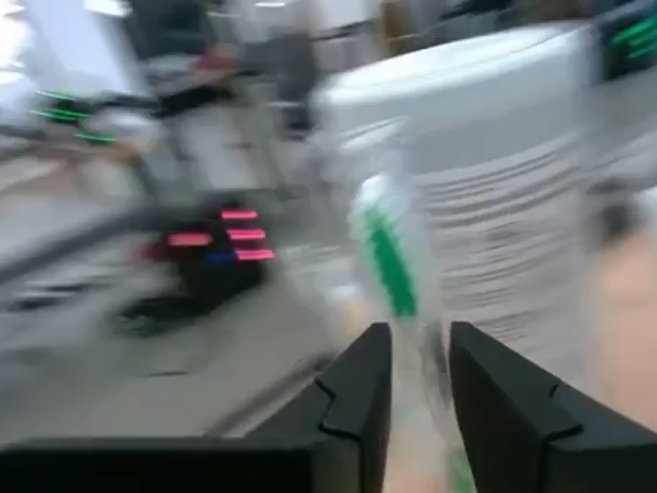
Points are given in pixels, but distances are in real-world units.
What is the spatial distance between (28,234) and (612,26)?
13.948 ft

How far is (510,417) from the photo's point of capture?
0.07 m

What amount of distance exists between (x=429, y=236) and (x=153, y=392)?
197.6 centimetres

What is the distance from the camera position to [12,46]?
127.08 inches

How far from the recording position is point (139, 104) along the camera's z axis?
8.621 ft

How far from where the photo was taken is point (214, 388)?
181.3 cm

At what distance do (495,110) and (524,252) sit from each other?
5.3 cm

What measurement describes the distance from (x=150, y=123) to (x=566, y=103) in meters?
2.92

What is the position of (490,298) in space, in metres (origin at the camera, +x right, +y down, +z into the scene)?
(0.063, 0.020, 0.176)

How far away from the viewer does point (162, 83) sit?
2.66 m

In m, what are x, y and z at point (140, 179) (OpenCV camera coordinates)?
(-0.933, -0.332, 2.447)

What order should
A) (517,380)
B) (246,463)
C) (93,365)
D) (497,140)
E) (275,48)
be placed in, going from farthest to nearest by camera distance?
(275,48)
(93,365)
(497,140)
(517,380)
(246,463)

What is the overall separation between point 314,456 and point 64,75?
397.2cm

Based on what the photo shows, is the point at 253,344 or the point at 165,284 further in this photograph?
the point at 165,284

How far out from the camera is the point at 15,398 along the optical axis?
221.4 centimetres

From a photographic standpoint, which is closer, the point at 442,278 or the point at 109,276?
the point at 442,278

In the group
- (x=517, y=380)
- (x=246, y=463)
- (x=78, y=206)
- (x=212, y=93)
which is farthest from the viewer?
(x=212, y=93)

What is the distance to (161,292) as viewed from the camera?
8.368 feet

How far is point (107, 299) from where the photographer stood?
2.67 m

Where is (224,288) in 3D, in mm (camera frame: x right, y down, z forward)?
(-497, 204, 2326)

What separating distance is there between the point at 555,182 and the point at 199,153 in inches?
114.96

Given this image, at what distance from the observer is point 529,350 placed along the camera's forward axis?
18.6 cm

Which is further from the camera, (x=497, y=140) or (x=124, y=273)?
(x=124, y=273)
